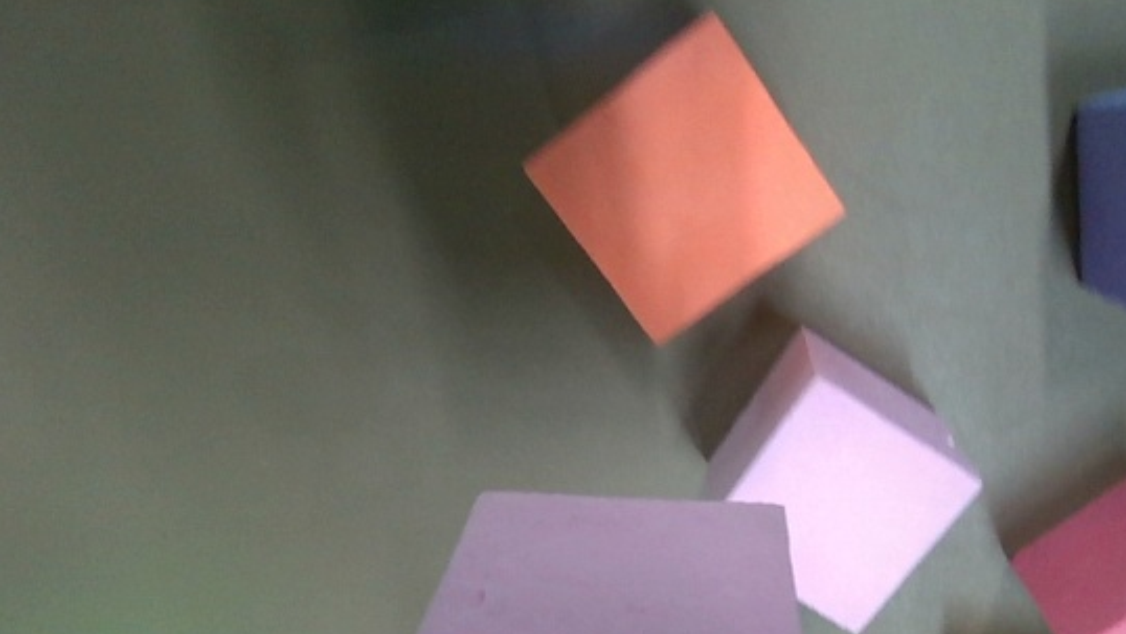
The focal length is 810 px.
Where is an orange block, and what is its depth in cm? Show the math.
Position in the image: (683, 183)
Opposite edges: (589, 254), (780, 111)
Apparent size = sqrt((780 - 589)**2 + (254 - 111)**2) = 239 px
Actual size ~ 6.1 cm
Depth = focal length * actual size / apparent size = 810 * 6.1 / 239 = 20.7 cm
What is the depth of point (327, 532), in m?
0.322
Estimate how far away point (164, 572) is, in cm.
33.4
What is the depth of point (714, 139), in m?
0.205
